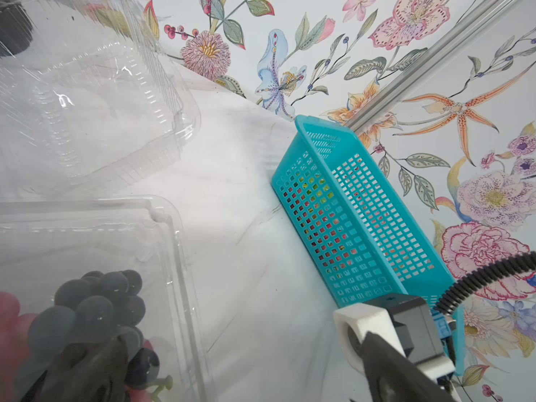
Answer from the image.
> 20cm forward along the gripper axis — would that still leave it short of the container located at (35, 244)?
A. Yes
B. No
B
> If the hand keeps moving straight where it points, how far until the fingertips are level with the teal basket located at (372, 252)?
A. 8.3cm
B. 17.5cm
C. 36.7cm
B
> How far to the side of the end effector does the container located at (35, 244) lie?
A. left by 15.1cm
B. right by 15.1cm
A
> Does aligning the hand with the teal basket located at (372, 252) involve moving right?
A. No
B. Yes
B
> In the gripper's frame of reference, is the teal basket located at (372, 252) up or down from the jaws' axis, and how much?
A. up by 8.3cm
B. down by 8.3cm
B
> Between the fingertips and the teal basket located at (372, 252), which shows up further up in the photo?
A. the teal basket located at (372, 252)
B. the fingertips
A
